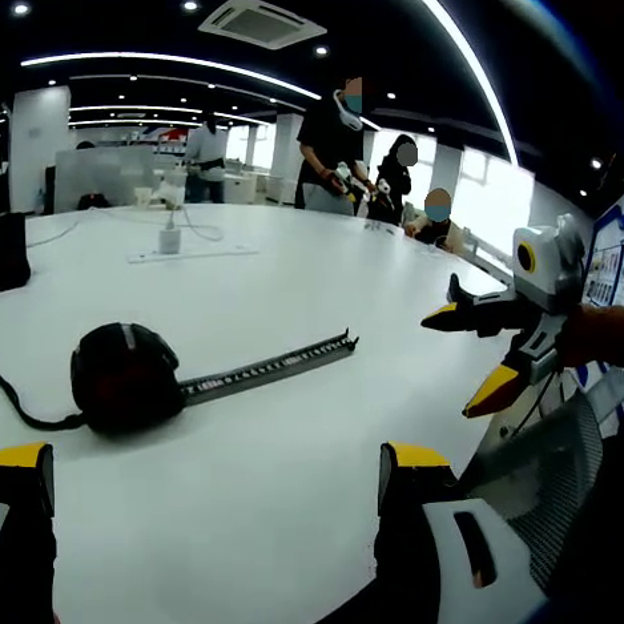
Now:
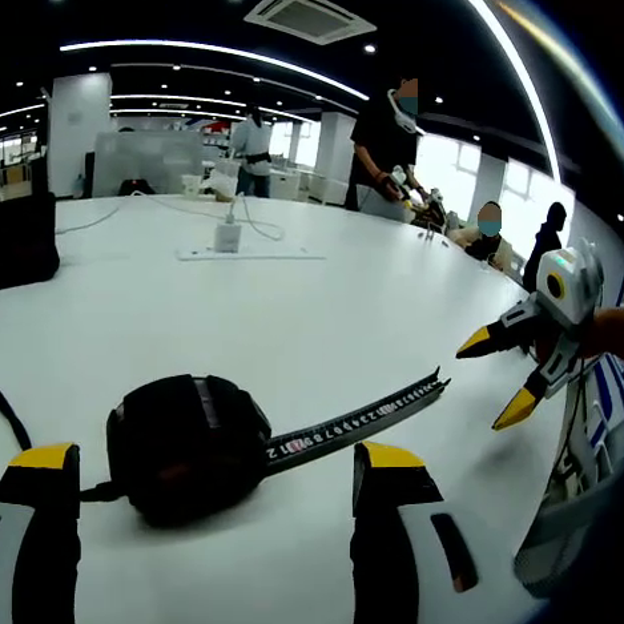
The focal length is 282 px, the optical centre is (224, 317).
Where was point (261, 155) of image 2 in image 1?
[214, 161]
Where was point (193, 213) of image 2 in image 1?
[141, 222]
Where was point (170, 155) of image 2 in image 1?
[127, 166]
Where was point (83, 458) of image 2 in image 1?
[56, 404]
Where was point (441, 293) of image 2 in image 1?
[373, 274]
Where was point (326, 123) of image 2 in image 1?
[281, 124]
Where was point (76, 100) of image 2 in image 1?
[36, 114]
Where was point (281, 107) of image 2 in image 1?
[236, 111]
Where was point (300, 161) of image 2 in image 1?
[256, 164]
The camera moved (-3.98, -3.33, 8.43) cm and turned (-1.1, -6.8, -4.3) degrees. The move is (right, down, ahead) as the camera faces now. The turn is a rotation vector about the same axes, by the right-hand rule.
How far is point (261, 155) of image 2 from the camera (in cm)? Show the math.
Same point in image 1: (214, 161)
Lens distortion: too large to triangulate
Depth ≈ 270.3 cm
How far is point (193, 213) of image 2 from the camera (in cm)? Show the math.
Same point in image 1: (141, 222)
Lens distortion: too large to triangulate
Depth ≈ 74.0 cm
